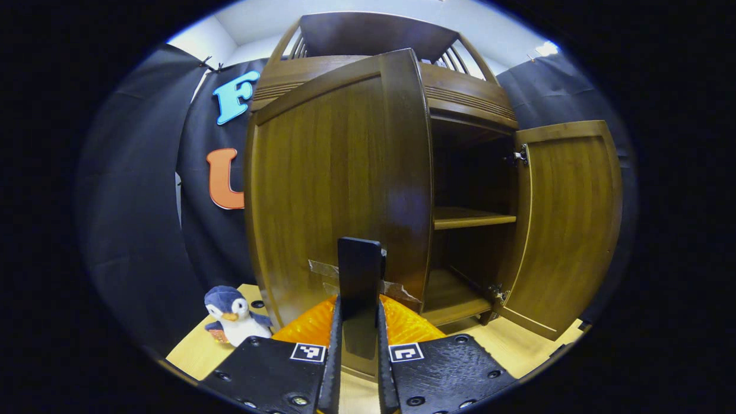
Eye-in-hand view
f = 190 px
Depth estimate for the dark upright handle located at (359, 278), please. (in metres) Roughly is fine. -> 0.11 m.
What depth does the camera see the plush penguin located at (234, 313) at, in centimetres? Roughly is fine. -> 24 cm.
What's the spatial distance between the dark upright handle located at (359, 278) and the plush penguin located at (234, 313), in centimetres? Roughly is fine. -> 33 cm.
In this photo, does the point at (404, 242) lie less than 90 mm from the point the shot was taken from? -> No.
